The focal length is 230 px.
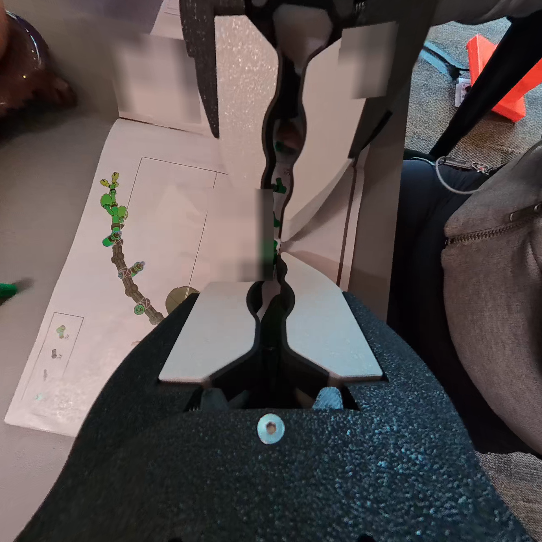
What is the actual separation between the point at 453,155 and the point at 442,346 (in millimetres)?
1082

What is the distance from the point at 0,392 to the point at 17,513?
62mm

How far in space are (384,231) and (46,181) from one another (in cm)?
22.8

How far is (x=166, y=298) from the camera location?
0.461ft

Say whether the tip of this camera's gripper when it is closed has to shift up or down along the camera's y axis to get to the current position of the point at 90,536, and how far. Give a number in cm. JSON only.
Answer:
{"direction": "down", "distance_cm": 5.2}

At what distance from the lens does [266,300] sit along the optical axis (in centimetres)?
14.3

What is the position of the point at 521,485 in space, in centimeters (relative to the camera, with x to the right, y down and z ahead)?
(83.8, 71.7, 76.0)

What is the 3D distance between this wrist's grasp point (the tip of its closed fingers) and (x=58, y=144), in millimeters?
165

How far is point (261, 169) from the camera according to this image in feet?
0.358

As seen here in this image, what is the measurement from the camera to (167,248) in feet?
0.479

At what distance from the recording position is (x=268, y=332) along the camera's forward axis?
13.9 cm

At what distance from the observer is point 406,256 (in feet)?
0.914

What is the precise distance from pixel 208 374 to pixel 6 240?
0.571 feet

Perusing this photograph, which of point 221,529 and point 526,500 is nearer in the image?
point 221,529

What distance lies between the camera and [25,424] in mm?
125

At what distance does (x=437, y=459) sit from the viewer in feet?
0.156

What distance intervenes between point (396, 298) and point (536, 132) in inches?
54.35

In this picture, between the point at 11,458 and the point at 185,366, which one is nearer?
the point at 185,366

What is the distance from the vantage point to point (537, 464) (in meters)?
0.770

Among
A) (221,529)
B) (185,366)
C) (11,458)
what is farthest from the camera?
(11,458)

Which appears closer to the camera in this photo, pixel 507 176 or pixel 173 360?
pixel 173 360

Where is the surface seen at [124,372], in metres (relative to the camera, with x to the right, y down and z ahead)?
(-0.042, 0.029, 0.066)

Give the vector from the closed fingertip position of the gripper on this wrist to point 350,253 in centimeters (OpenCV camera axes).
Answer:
(5.3, -0.3, 0.6)

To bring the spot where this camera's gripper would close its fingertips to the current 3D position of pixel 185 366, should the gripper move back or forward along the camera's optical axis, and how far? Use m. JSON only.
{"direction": "back", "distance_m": 0.077}

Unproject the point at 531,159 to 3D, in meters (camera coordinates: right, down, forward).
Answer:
(0.206, -0.088, 0.180)

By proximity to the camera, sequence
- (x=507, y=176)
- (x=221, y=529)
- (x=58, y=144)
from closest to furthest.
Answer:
(x=221, y=529)
(x=58, y=144)
(x=507, y=176)

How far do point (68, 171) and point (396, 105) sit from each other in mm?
239
